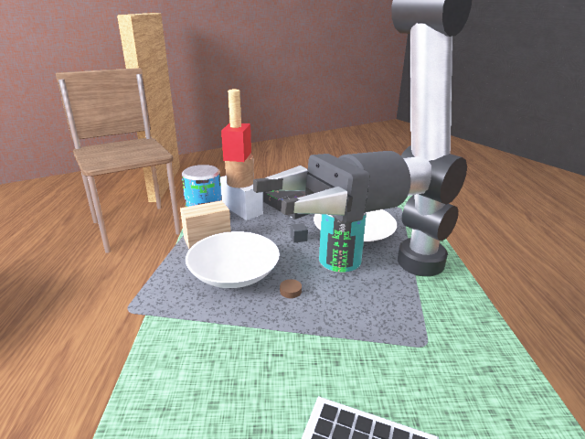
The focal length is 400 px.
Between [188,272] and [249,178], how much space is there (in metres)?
0.245

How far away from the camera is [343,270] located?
0.679 meters

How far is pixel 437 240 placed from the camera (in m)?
0.667

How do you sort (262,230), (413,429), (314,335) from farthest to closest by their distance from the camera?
(262,230), (314,335), (413,429)

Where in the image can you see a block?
(299, 232)

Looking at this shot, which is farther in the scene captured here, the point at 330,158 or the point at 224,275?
the point at 224,275

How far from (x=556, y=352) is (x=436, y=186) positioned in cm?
146.9

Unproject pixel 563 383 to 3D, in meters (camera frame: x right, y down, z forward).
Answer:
(0.958, 0.580, 1.429)

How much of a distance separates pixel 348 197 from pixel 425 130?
0.163m

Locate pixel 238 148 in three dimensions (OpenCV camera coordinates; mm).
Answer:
(-106, -138, 788)

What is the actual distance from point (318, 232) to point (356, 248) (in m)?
0.153

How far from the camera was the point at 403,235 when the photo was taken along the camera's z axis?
0.803 meters

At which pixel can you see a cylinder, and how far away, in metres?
(235, 108), 0.775 metres

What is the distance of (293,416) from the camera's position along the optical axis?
1.467 feet

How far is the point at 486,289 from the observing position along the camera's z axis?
1.901 meters

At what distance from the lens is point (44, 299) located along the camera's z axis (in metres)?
1.792

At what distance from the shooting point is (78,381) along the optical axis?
55.39 inches

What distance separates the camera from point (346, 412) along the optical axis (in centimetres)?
43.4

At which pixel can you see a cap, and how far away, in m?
(291, 288), 0.629 m

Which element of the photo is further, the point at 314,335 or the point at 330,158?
the point at 314,335
